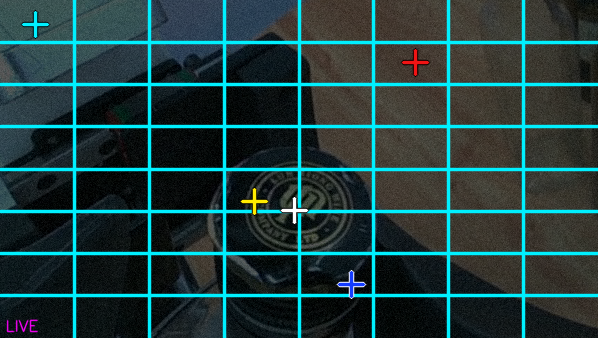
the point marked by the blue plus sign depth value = 0.109 meters
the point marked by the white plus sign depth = 0.113 meters
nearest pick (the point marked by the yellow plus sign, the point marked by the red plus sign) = the point marked by the yellow plus sign
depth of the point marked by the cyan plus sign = 0.128 meters
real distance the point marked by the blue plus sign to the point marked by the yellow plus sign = 0.023 meters
